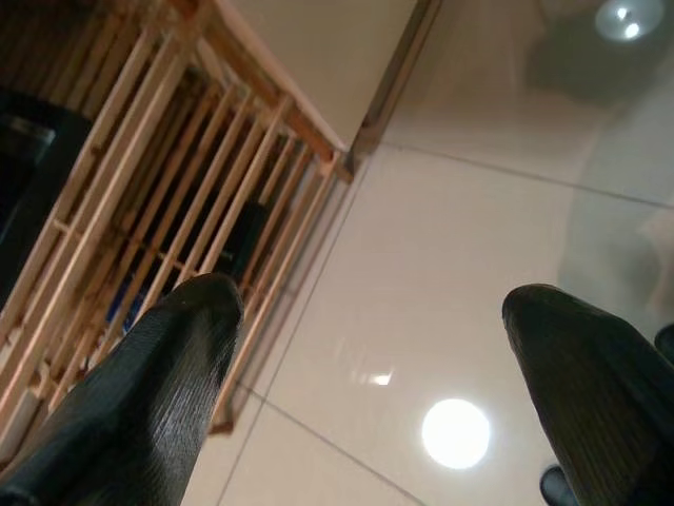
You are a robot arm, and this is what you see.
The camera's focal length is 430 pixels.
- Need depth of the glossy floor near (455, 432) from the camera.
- 654 millimetres.
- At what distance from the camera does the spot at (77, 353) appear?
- 592 millimetres.
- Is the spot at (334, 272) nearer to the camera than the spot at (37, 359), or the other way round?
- The spot at (37, 359).
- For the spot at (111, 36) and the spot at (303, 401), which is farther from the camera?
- The spot at (303, 401).
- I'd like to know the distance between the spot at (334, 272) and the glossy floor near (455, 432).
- 332 millimetres.
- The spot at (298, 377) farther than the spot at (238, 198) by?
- 129 millimetres.
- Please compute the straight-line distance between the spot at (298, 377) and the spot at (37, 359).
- 419 millimetres.
